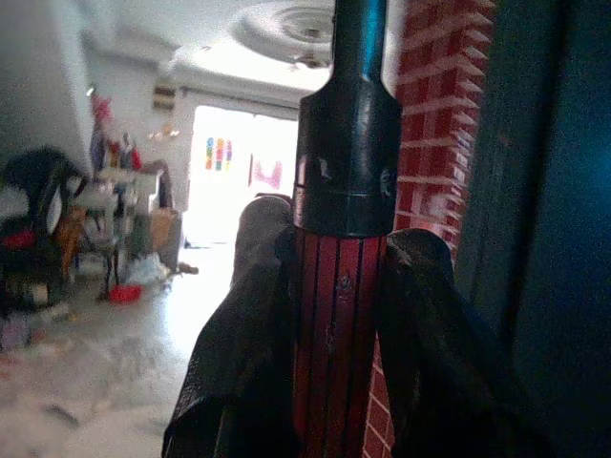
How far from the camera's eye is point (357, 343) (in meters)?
0.088

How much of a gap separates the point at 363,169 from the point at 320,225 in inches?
0.57

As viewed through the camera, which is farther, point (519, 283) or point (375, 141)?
point (519, 283)

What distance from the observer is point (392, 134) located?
0.080m

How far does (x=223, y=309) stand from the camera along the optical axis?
0.077m

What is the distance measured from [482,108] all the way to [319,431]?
20.81 inches

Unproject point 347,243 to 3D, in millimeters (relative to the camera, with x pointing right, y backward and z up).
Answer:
(8, -81, -3)

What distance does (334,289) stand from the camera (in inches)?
3.29

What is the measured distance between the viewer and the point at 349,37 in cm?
7.6

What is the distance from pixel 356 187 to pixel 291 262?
0.022 meters

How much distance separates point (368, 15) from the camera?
0.245 ft

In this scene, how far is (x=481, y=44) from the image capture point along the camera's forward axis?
1.686 ft

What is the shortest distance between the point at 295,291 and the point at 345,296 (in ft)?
0.036

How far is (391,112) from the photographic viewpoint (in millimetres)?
78

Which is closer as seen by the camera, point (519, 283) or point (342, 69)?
point (342, 69)

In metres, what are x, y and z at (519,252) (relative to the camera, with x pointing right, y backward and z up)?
(0.280, -0.517, -0.032)
